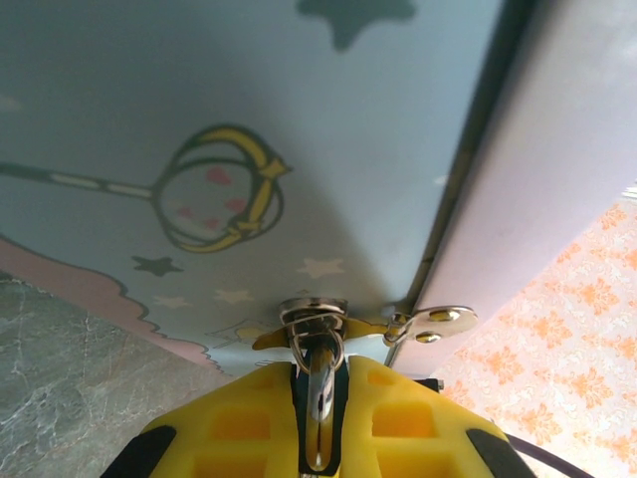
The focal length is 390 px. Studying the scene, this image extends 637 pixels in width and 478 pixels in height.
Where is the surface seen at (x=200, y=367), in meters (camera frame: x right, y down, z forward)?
(-0.061, 0.069, 0.210)

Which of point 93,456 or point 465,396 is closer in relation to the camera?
point 93,456

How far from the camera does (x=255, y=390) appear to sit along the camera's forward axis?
0.252 ft

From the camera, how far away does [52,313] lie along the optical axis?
0.361 ft

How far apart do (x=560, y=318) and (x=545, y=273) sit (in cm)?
7.4

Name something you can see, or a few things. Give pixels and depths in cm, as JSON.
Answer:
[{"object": "key", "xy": [318, 403], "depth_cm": 6.8}, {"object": "hasp", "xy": [314, 314], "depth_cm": 7.2}]

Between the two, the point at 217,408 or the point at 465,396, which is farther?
the point at 465,396

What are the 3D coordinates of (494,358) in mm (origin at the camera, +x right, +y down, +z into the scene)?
(287, 189, 619)

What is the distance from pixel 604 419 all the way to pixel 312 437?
70.8 centimetres

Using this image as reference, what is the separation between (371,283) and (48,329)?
0.098 meters

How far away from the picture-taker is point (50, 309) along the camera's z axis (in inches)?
4.29

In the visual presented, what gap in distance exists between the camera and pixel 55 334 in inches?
4.43

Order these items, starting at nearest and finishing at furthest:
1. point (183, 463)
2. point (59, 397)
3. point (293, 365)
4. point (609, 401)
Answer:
1. point (183, 463)
2. point (293, 365)
3. point (59, 397)
4. point (609, 401)

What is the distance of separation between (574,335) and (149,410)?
0.659 metres

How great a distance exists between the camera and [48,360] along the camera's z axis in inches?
4.41

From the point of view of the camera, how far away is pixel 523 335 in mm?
622

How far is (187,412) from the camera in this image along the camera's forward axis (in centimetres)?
6.8

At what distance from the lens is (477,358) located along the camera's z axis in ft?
2.043
